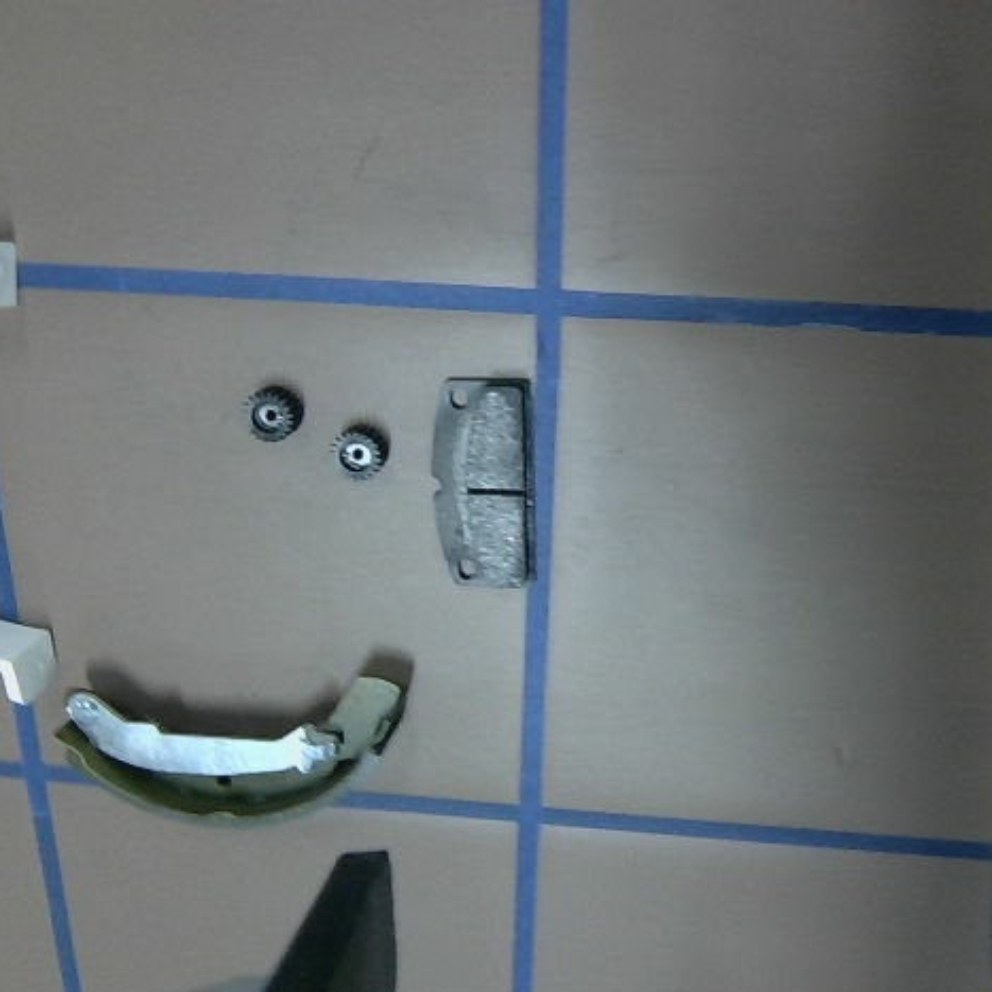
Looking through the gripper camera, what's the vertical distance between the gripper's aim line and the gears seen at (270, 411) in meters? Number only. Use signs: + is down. -0.071
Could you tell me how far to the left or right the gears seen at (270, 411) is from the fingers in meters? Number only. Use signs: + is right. -0.153
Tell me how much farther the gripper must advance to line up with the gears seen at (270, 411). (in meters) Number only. 0.250
